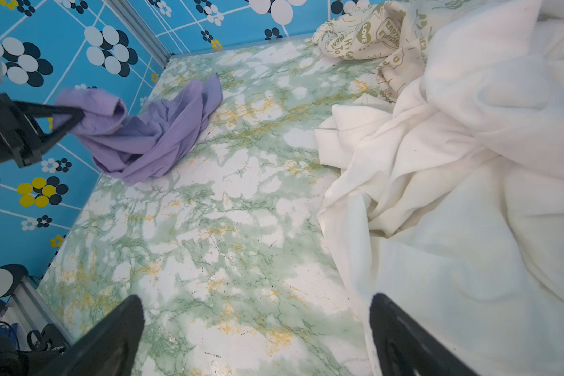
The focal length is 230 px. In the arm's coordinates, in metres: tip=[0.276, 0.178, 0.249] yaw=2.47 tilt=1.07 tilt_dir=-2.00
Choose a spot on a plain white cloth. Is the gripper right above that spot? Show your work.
Plain white cloth: pixel (443, 187)
Going straight down, the gripper lands at: (330, 318)
Error right in the image ≈ 0.124 m
Error up in the image ≈ 0.086 m
Image right, in the arm's axes = (cos(yaw), sin(yaw)) = (cos(2.47), sin(2.47)) = (-0.783, 0.622)
Image up, in the arm's axes = (-sin(yaw), cos(yaw)) = (-0.622, -0.783)
Move = error right × image right + error up × image up = 0.124 × (-0.783, 0.622) + 0.086 × (-0.622, -0.783) = (-0.151, 0.010) m
Goal = tip + move = (0.276, 0.178) + (-0.151, 0.010) = (0.125, 0.188) m
Distance to move = √((-0.151)² + 0.010²) = 0.151 m
Lined up (within 0.02 m)? 0.151 ≥ 0.02, so no
